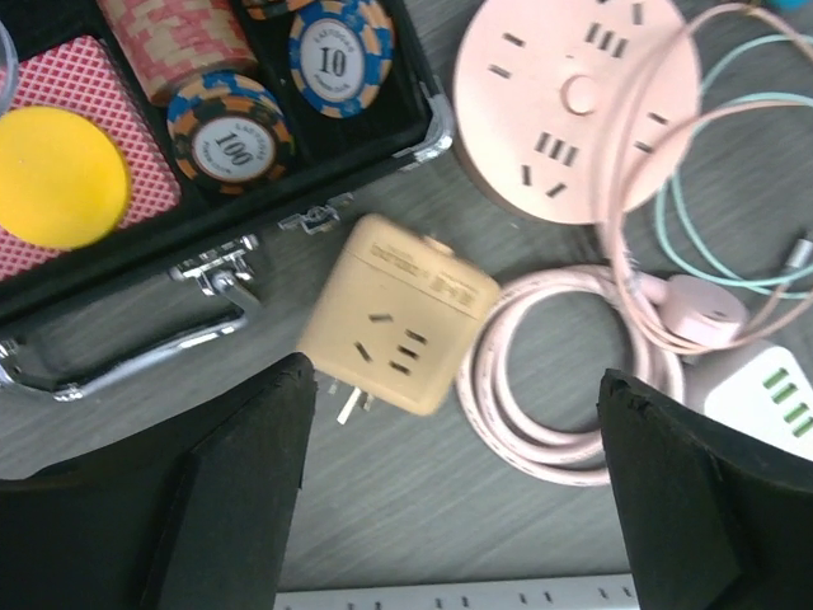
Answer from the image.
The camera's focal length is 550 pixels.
Prompt: In this view, are the fingertips located to the right of the tan cube plug? Reply YES or NO.
Response: YES

Prompt: To get to the poker chip case at (184,229), must the tan cube plug move right or left in the picture?
Response: left

Prompt: Tell me whether the poker chip case at (184,229) needs to go down or up in the image to reach the tan cube plug.
Response: down

